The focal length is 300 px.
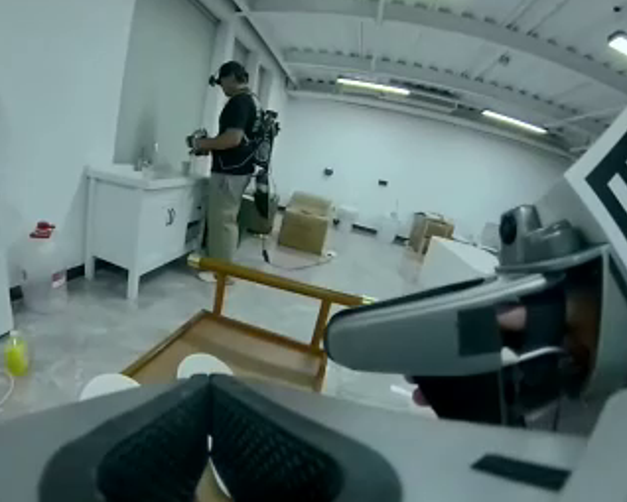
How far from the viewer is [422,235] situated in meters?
5.121

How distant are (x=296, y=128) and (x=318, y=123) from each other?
0.412 m

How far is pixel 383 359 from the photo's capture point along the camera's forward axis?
139 millimetres

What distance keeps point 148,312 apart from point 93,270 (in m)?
0.577

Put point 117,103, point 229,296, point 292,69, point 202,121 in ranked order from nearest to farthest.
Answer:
point 117,103
point 229,296
point 202,121
point 292,69

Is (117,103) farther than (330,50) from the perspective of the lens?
No

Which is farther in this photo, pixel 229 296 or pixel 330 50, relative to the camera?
pixel 330 50

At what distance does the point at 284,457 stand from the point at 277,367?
518 mm

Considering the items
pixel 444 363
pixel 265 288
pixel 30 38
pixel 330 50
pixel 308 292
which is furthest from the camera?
pixel 330 50

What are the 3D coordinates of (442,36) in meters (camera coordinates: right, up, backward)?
(1.688, 2.397, -3.145)

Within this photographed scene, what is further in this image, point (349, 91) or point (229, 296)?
point (349, 91)

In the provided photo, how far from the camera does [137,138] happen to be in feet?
6.320

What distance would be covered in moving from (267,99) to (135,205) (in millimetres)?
3664

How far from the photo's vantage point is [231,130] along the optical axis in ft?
5.691

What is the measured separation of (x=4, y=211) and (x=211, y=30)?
283.5 centimetres

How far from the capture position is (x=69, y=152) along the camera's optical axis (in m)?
1.275

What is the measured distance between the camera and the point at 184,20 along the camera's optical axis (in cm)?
209.5

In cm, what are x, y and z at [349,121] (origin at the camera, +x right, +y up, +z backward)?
(75.6, 232.6, -536.0)

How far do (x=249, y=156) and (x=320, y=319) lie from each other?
1.605 m

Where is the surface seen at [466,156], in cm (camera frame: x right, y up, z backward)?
(284.4, 162.5, -544.8)

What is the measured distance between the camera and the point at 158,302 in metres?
1.737

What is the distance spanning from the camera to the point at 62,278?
124.8 cm

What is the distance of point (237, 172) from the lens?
2.017 meters
